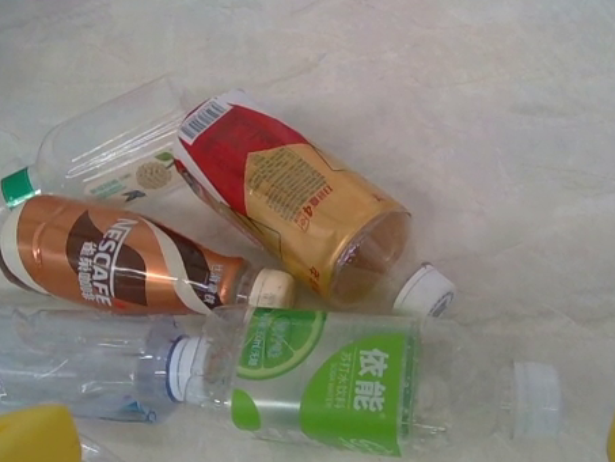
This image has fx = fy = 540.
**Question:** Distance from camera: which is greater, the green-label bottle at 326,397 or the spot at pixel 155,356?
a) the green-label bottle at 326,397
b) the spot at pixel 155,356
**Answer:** b)

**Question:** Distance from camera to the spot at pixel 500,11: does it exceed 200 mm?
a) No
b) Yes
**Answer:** b)

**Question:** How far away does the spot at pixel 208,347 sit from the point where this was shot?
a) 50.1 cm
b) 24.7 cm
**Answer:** b)

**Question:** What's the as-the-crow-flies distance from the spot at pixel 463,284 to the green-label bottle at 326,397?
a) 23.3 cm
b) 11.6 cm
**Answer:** b)

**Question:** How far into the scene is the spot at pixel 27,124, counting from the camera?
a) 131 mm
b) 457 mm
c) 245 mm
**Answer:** b)

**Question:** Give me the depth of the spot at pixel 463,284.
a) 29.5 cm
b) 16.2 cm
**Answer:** a)

